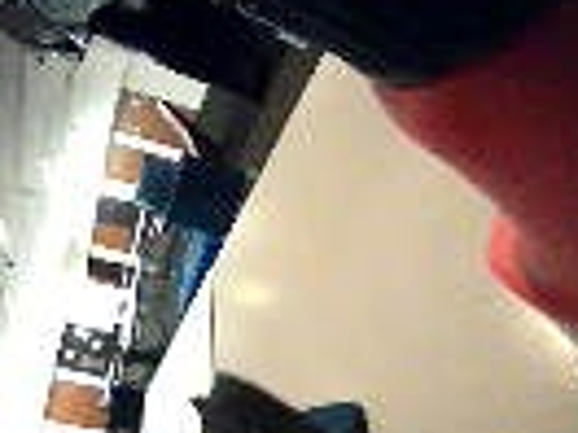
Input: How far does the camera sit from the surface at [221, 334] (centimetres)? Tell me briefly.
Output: The z-distance from the camera to the surface at [221, 334] is 68.4 centimetres.
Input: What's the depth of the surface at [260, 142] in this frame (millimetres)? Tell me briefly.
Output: Relative to the camera, the surface at [260, 142] sits at a depth of 3652 millimetres.
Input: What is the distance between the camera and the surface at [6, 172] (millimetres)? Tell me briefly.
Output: From the lens, the surface at [6, 172] is about 3464 millimetres away.
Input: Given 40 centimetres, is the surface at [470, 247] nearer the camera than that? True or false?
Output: True.
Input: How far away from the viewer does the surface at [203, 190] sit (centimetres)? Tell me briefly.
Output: The camera sees the surface at [203, 190] at a depth of 185.7 centimetres.
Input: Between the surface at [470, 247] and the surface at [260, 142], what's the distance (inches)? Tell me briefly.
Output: The distance from the surface at [470, 247] to the surface at [260, 142] is 138.2 inches.
